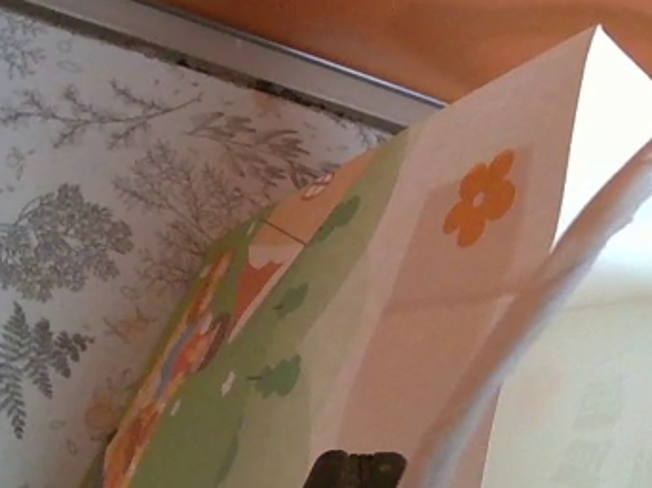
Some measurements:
* **nearer of the spot at [94, 187] and the spot at [453, 280]:** The spot at [453, 280]
* **range to the spot at [305, 169]:** 43 centimeters
* **far object the spot at [276, 54] vs the spot at [76, 225]:** The spot at [276, 54]
